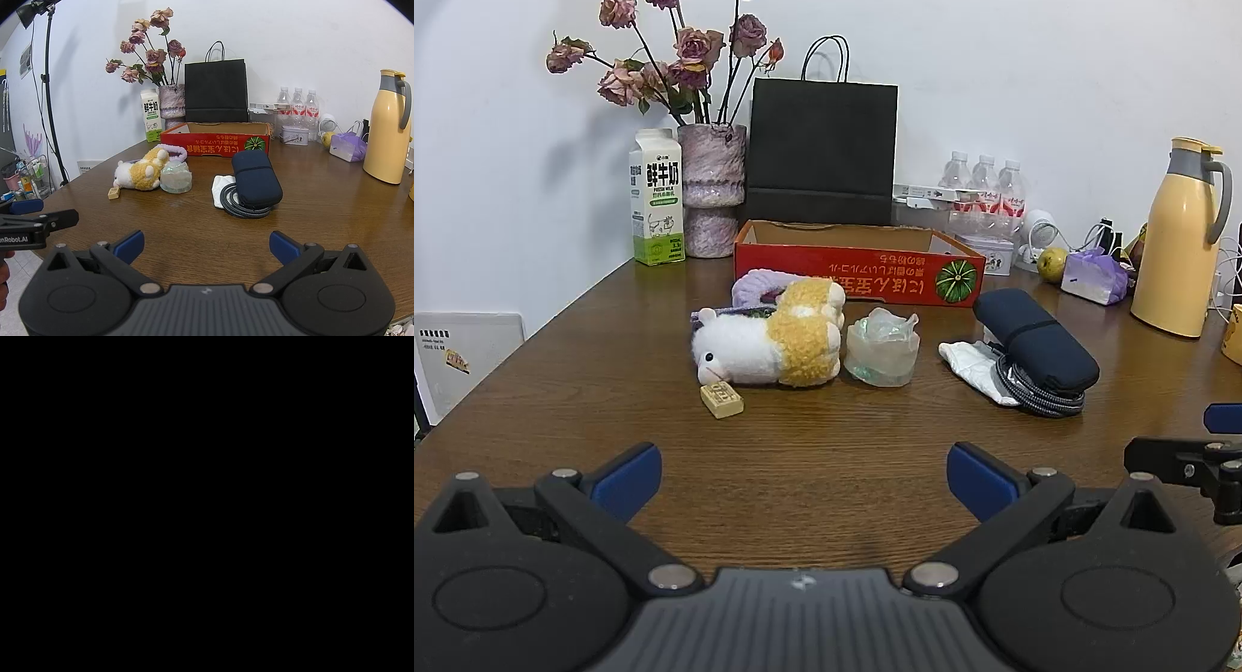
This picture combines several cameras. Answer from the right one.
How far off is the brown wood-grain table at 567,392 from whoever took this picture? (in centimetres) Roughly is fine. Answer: Close to 32 cm.
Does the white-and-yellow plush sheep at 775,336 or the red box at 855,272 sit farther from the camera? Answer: The red box, I'd say.
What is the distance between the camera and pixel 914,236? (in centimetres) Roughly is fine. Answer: 78 cm, roughly.
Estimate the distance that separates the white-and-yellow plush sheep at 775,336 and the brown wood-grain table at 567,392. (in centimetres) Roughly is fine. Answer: Looks like 18 cm.
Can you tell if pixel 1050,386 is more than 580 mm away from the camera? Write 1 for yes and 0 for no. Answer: 0
